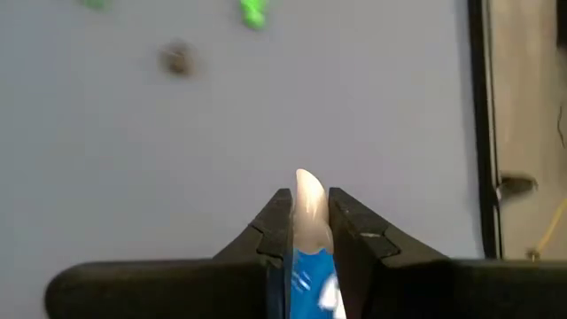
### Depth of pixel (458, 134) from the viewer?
36.7 cm

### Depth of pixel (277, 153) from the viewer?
26.8 cm

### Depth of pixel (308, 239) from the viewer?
10.2 cm

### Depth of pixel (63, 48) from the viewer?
20.0 cm

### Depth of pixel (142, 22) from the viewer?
22.0 cm

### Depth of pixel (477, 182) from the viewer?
38.5 cm

